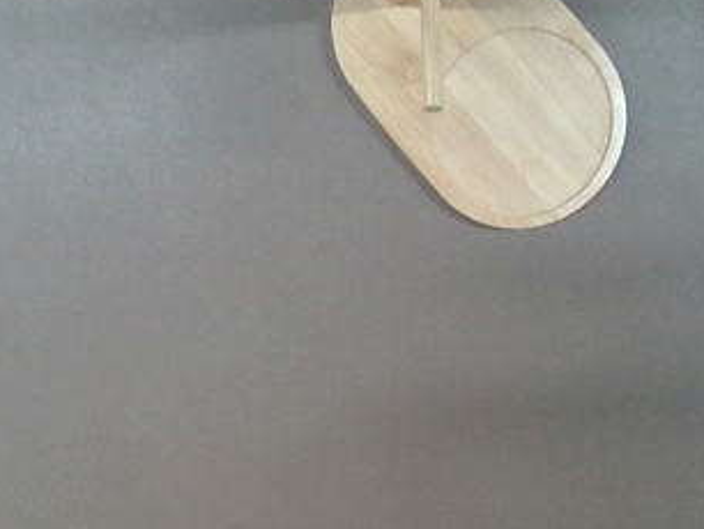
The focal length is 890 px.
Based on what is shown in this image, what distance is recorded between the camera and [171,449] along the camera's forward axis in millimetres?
622

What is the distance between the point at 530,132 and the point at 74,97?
30.1 cm

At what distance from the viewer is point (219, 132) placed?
603mm

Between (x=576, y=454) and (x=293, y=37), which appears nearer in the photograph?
(x=293, y=37)

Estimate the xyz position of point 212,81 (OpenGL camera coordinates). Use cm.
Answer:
(-9.3, 12.0, -59.9)

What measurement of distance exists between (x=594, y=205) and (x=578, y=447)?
0.557ft

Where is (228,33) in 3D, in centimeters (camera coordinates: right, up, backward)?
(-8.1, 15.0, -59.7)

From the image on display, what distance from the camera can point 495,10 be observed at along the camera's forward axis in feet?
1.952

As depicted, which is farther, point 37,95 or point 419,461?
point 419,461

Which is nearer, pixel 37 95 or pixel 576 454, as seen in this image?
pixel 37 95

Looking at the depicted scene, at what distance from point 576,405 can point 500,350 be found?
68 mm

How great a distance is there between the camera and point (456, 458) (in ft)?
2.085

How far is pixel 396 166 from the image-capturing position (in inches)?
24.11

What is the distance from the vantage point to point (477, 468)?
0.637 meters

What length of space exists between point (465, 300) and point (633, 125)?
6.23 inches

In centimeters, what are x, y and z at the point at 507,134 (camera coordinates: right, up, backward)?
(10.0, 8.3, -60.4)

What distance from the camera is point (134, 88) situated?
59.6 cm

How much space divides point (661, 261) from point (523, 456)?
0.164m

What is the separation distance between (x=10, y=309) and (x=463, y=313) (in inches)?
12.40

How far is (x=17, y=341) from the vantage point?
60.7 cm

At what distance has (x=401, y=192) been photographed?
614 mm
